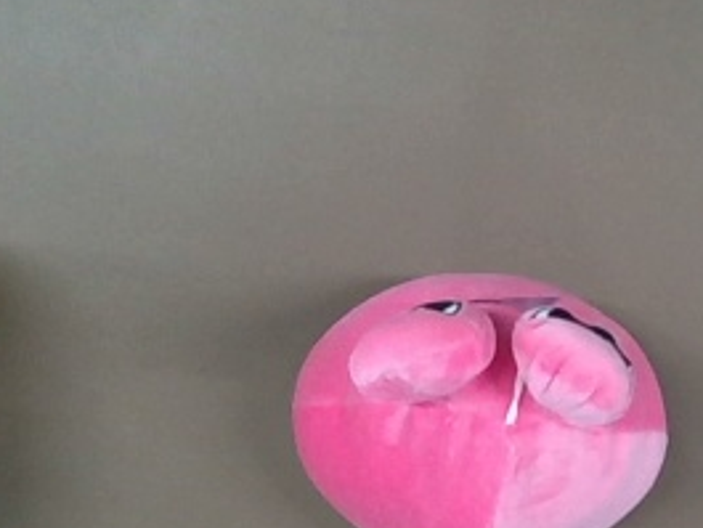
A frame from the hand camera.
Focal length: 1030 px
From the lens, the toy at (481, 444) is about 0.433 m away.
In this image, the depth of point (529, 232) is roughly 0.567 m.
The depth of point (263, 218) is 0.588 m.
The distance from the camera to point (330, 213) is 0.582 m.
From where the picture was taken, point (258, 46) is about 0.580 m away.
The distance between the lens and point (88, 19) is 0.592 m.
